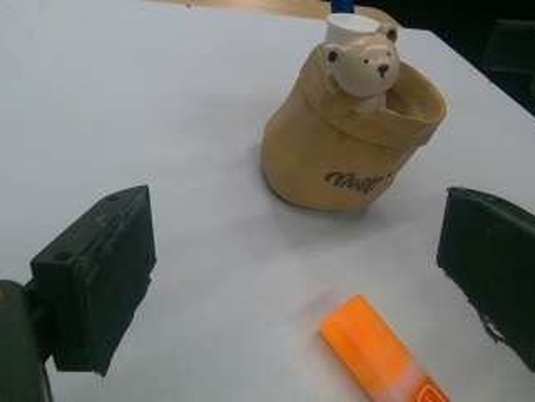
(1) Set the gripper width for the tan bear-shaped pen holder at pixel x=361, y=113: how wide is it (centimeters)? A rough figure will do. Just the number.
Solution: 7
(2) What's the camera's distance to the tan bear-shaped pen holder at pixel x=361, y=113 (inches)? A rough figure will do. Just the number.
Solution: 7
